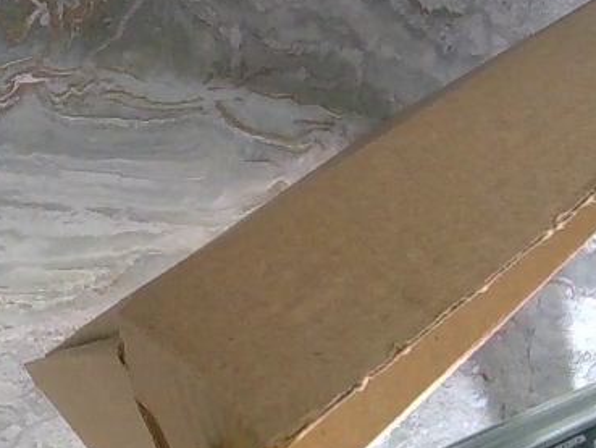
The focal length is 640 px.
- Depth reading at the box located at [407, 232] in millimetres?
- 117 mm
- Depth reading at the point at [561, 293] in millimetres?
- 438 mm
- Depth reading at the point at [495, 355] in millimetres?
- 424 mm
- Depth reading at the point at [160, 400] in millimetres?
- 103 mm
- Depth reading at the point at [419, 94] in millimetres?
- 322 mm
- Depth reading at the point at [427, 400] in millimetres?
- 402 mm
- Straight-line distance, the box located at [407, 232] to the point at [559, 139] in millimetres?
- 49 mm
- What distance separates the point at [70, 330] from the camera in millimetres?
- 259 mm
